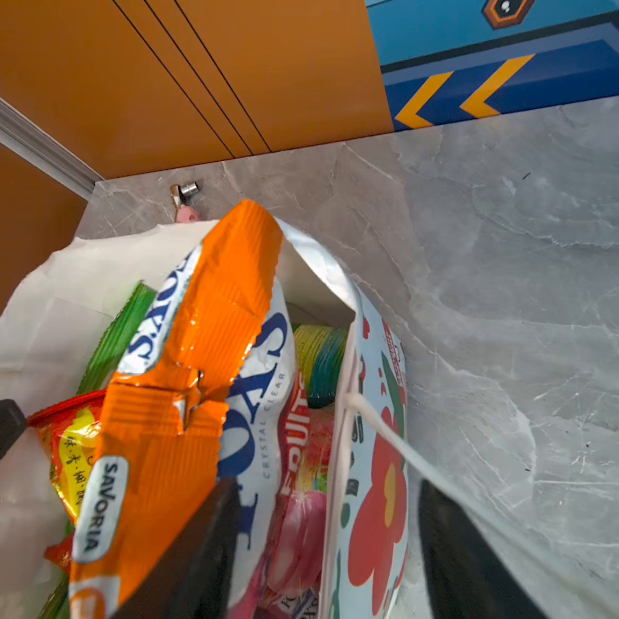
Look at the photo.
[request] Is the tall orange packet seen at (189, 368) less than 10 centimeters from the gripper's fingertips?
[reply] Yes
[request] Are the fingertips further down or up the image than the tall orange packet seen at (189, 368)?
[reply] Down
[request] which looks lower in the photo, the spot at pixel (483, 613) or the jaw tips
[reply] The spot at pixel (483, 613)
